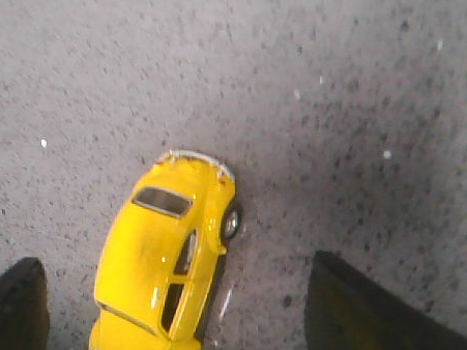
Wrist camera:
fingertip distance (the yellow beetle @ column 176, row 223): 8.5 centimetres
